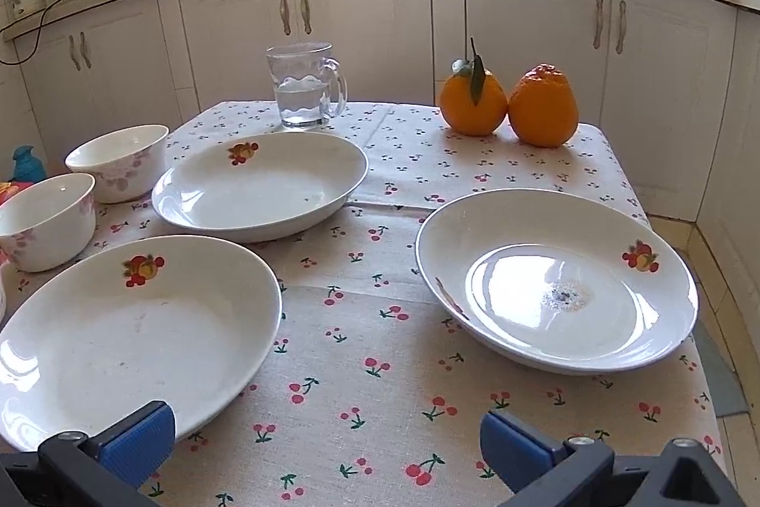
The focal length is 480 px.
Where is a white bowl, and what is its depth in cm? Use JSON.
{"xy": [42, 228], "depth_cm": 32.0}
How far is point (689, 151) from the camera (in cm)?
101.6
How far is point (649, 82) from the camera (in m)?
0.951
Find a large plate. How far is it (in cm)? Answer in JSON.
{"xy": [177, 320], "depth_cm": 28.9}
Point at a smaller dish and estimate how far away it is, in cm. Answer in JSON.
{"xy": [258, 188], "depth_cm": 43.5}
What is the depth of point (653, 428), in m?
0.198
